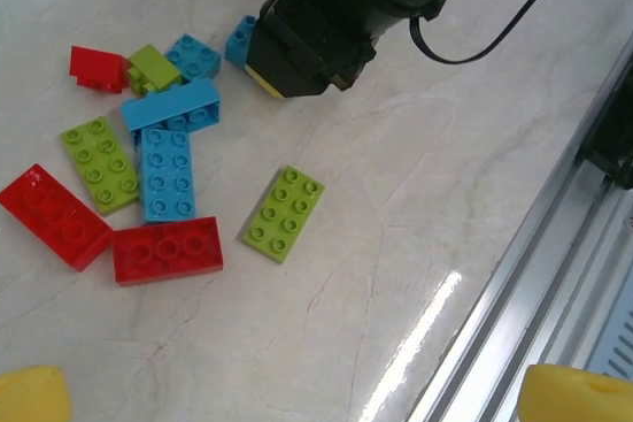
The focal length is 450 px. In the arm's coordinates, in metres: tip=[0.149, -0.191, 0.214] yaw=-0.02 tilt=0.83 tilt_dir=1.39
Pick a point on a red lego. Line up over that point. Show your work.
Red lego: pixel (37, 199)
Going straight down, the gripper lands at: (235, 389)
Gap right in the image ≈ -0.124 m
Gap up in the image ≈ 0.108 m
Image right, in the arm's axes = (cos(yaw), sin(yaw)) = (cos(-0.02), sin(-0.02)) = (1.000, -0.020)
Image up, in the arm's axes = (-sin(yaw), cos(yaw)) = (0.020, 1.000)
Move = gap right × image right + gap up × image up = -0.124 × (1.000, -0.020) + 0.108 × (0.020, 1.000) = (-0.122, 0.110) m
New position = tip + move = (0.149, -0.191) + (-0.122, 0.110) = (0.027, -0.081) m
Length of the move = √((-0.122)² + 0.110²) = 0.164 m
Lined up already (within 0.02 m)? 0.164 ≥ 0.02, so no
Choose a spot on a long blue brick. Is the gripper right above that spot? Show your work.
Long blue brick: pixel (167, 182)
Going straight down, the gripper lands at: (235, 389)
Gap right in the image ≈ -0.049 m
Gap up in the image ≈ 0.123 m
Image right, in the arm's axes = (cos(yaw), sin(yaw)) = (cos(-0.02), sin(-0.02)) = (1.000, -0.020)
Image up, in the arm's axes = (-sin(yaw), cos(yaw)) = (0.020, 1.000)
Move = gap right × image right + gap up × image up = -0.049 × (1.000, -0.020) + 0.123 × (0.020, 1.000) = (-0.047, 0.124) m
New position = tip + move = (0.149, -0.191) + (-0.047, 0.124) = (0.102, -0.067) m
Length of the move = √((-0.047)² + 0.124²) = 0.133 m
Lined up (within 0.02 m)? 0.133 ≥ 0.02, so no
